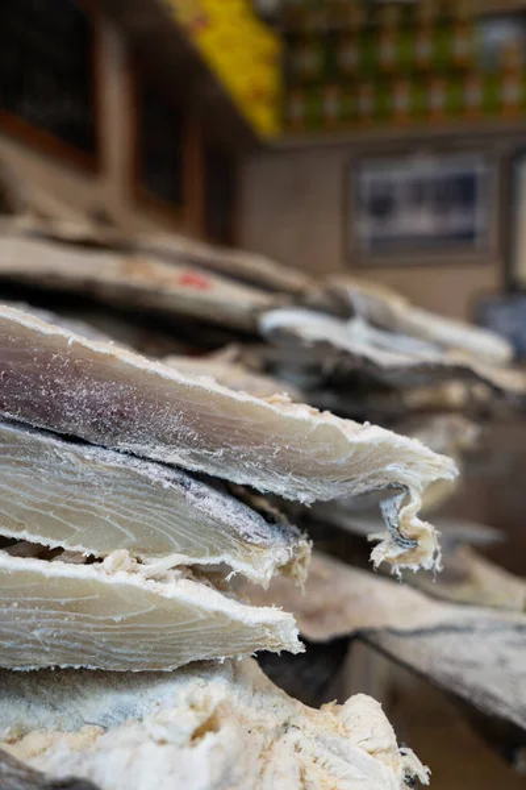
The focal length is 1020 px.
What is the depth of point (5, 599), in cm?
180.9
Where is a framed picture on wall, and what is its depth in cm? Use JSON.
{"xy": [422, 208], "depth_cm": 400.1}
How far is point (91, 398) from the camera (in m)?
1.836
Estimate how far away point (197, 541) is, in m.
1.860
